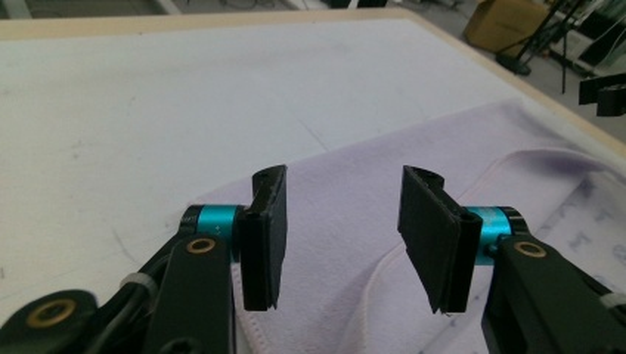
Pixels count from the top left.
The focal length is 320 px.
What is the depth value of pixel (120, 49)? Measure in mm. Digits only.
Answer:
262
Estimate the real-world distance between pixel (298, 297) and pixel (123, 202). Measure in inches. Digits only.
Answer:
4.2
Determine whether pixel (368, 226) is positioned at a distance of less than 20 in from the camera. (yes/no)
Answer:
yes
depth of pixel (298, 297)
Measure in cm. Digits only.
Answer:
16.0
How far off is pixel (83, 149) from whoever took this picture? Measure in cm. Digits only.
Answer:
18.7
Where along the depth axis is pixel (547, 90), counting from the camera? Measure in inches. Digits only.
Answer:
84.4
